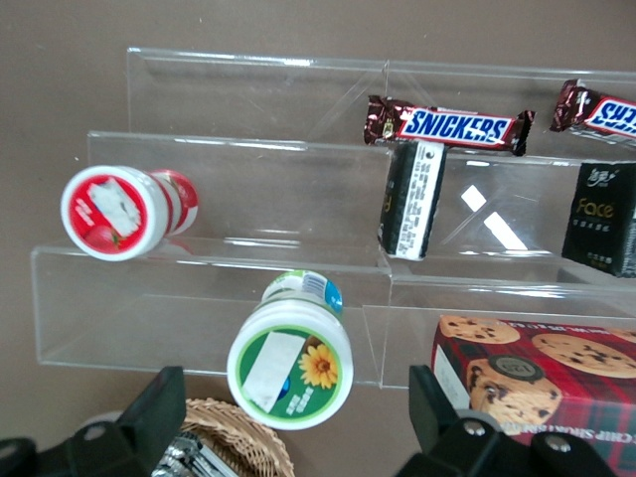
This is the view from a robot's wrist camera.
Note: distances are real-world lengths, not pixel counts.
The distance from the spot at pixel column 238, row 207 to the spot at pixel column 54, row 335 is 0.189 m.
The camera sees the spot at pixel column 120, row 450 at a depth of 0.089 m.
Taking depth into account, the spot at pixel column 120, row 450 and the spot at pixel column 430, row 386 are 0.087 m apart.
Comparing the spot at pixel column 370, row 244 and the spot at pixel column 430, row 386, the smaller distance from the camera belongs to the spot at pixel column 430, row 386.
The distance from the spot at pixel column 395, row 275 to the spot at pixel column 103, row 395 is 0.369 m.
